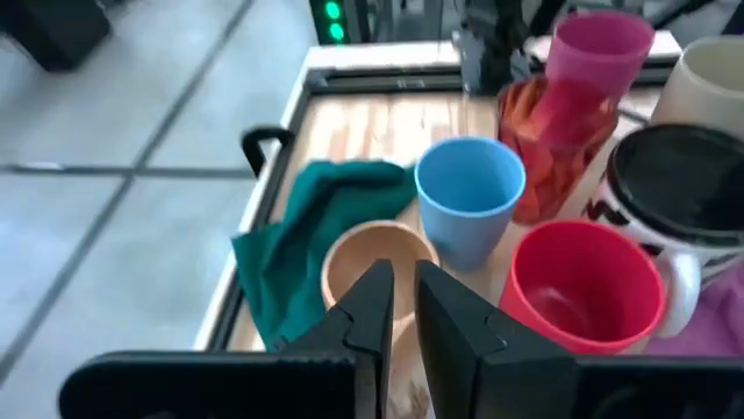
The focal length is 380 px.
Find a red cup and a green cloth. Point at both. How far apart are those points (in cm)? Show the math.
Red cup: pixel (582, 295), depth ≈ 28.6 cm
Green cloth: pixel (347, 193), depth ≈ 52.8 cm
Offset in the image plane ≈ 21.7 cm
Depth offset = 52.8 - 28.6 = 24.2 cm
Distance = √(offset in the image plane² + depth offset²) = √(21.7² + 24.2²) = 32.5 cm
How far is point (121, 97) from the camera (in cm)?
255.3
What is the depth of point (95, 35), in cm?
299.6
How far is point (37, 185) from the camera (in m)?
2.073
